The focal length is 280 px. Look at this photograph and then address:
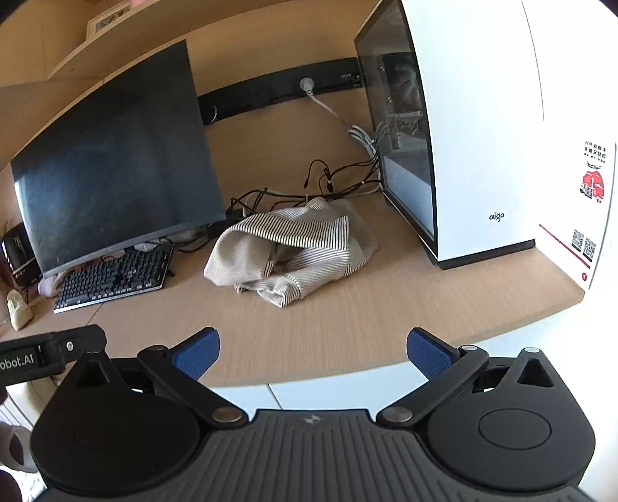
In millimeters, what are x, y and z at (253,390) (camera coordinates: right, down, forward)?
(-82, 165, 345)

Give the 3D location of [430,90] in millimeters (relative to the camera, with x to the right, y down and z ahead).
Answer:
(143, -216, 295)

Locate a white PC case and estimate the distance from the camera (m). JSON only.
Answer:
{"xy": [483, 128], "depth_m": 0.314}

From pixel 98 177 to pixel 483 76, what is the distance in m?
0.783

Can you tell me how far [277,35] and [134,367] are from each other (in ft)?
2.561

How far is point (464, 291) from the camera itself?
0.374m

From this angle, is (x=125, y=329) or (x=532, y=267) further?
(x=125, y=329)

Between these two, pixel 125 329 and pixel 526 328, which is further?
pixel 125 329

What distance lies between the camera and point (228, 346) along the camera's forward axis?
0.384m

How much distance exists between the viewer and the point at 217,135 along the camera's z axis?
2.231 ft

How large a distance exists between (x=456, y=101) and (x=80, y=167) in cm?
79.0

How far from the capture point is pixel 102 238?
22.85 inches

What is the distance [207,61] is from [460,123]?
2.107 ft

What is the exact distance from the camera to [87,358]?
6.8 cm

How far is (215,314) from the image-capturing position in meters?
0.449

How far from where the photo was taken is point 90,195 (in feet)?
1.763

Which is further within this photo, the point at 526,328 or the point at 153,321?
the point at 153,321

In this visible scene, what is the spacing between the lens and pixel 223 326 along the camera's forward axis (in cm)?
42.1
